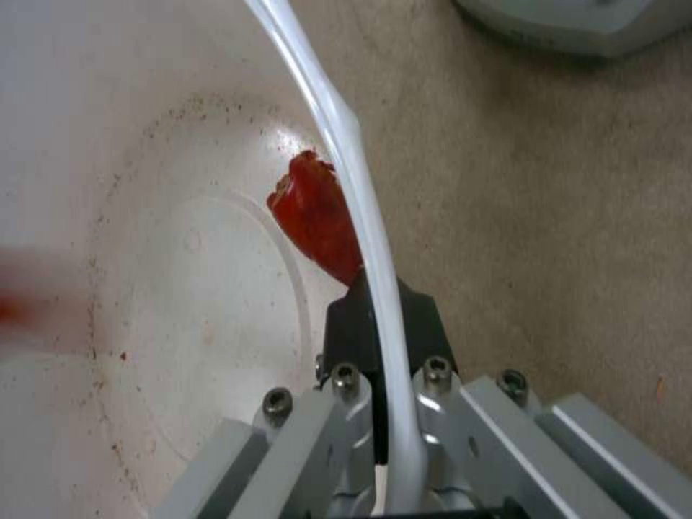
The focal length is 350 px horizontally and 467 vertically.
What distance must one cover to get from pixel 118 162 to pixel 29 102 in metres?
0.041

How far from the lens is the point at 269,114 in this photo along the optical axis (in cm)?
17.8

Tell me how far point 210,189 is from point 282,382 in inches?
3.53

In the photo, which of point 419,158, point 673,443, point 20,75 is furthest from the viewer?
point 419,158

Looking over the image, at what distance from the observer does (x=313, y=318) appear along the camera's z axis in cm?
18.6

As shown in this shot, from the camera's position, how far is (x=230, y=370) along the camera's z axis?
194mm

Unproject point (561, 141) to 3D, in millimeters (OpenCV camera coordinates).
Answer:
(382, -160, 619)

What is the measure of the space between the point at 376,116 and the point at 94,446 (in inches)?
27.99

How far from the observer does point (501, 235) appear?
0.666 metres

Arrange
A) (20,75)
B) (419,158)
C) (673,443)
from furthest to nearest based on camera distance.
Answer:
(419,158) > (673,443) > (20,75)

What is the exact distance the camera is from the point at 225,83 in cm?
17.4

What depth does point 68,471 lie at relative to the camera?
18.4 centimetres

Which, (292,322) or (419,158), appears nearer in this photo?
(292,322)

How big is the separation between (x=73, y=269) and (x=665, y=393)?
29.47 inches

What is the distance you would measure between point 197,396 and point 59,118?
0.125 metres

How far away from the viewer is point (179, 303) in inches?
7.87

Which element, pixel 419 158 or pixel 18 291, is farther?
pixel 419 158

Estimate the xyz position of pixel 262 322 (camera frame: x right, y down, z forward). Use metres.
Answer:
(-0.045, 0.024, 0.191)

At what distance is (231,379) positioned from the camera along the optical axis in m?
0.194

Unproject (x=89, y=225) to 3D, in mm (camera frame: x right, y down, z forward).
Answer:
(-143, -16, 195)

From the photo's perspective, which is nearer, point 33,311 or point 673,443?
point 33,311

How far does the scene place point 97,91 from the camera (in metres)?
0.170

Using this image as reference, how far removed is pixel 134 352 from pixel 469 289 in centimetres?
61.1
